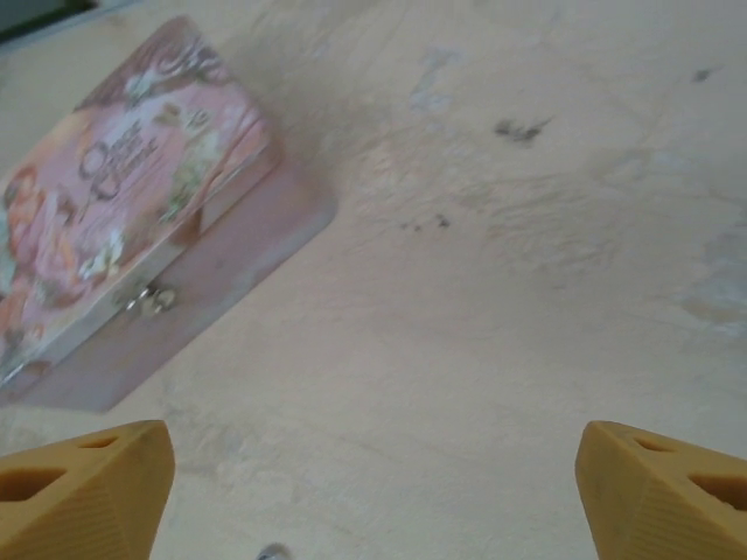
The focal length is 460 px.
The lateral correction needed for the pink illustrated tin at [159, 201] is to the left.
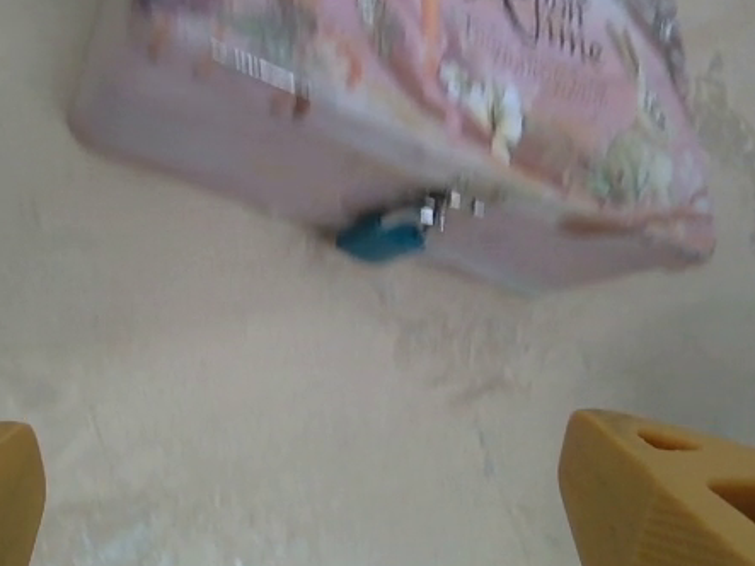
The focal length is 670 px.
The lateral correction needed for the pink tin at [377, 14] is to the right.
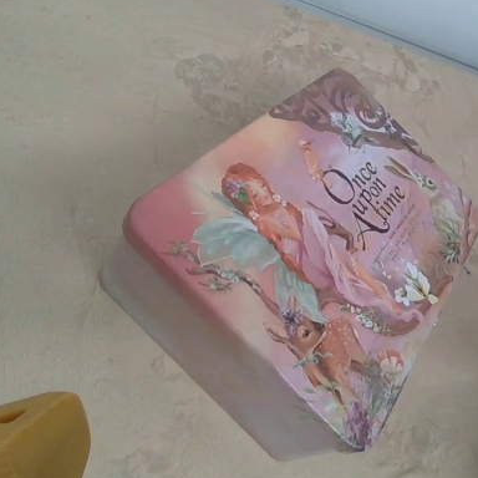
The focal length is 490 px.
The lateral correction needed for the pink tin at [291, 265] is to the left.
